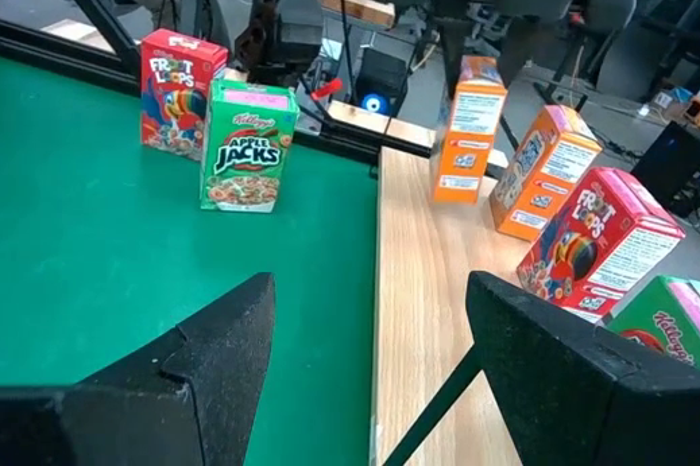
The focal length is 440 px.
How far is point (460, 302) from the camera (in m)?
0.366
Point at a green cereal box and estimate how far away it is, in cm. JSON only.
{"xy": [254, 111], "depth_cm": 37.6}
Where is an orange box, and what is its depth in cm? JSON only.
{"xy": [560, 148], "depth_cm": 40.1}
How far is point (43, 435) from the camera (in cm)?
3.5
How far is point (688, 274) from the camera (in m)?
2.253
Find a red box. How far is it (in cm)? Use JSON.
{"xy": [610, 235], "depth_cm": 31.6}
